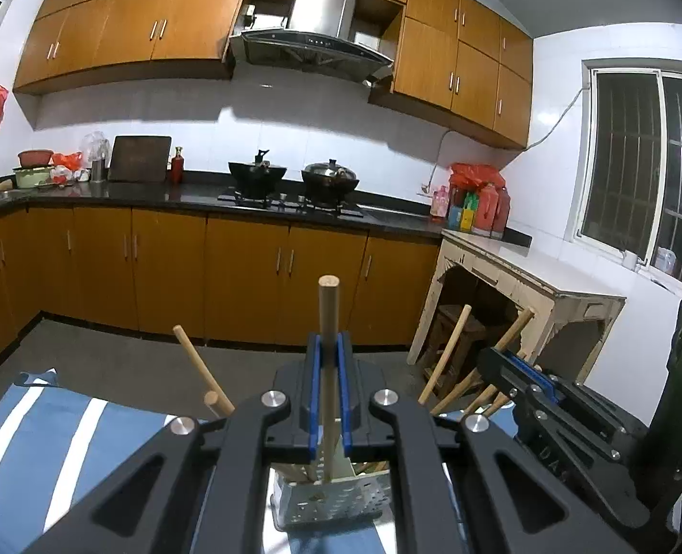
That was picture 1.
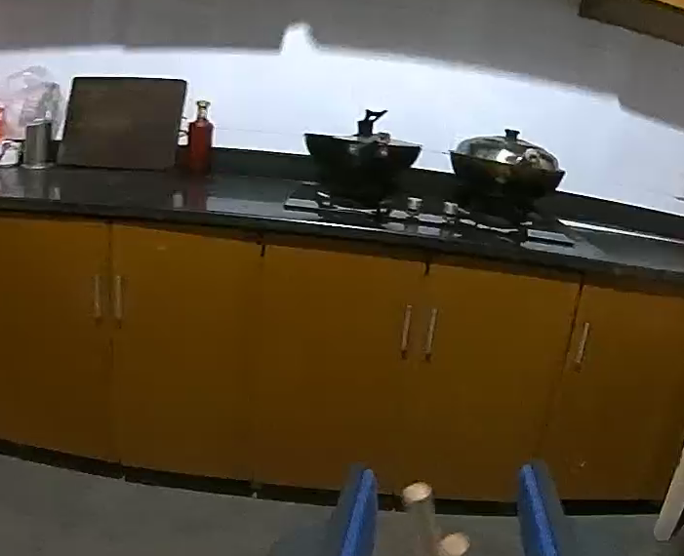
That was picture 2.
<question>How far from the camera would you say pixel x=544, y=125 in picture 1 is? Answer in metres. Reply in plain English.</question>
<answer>Around 1.47 m.</answer>
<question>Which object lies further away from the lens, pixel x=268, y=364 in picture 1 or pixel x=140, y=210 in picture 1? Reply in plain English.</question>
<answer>Pixel x=268, y=364 in picture 1 is further away.</answer>
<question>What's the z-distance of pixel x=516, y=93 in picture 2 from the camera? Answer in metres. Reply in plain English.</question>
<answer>Roughly 1.78 m from the viewpoint.</answer>
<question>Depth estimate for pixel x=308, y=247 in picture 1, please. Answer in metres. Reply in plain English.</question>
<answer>It's roughly 1.35 m from the lens.</answer>
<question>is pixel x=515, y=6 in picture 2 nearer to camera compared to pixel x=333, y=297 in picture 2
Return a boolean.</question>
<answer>false</answer>
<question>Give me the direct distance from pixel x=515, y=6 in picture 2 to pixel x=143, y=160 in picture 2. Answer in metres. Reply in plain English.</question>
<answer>~1.26 m</answer>
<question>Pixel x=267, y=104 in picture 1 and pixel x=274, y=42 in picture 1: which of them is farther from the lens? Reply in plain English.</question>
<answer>Pixel x=267, y=104 in picture 1, I'd say.</answer>
